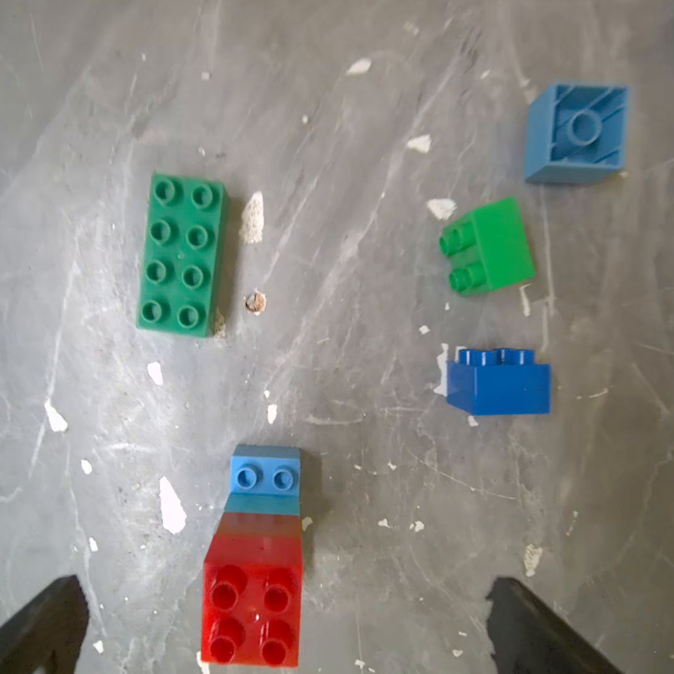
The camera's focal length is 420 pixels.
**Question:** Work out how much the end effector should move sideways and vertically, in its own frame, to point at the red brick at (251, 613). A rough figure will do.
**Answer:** To line the gripper up with the red brick at (251, 613) in its own frame, it should move 1 cm to the left and 4 cm down.

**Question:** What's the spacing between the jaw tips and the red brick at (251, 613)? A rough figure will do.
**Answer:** From the fingertips, the distance to the red brick at (251, 613) comes to 5 cm.

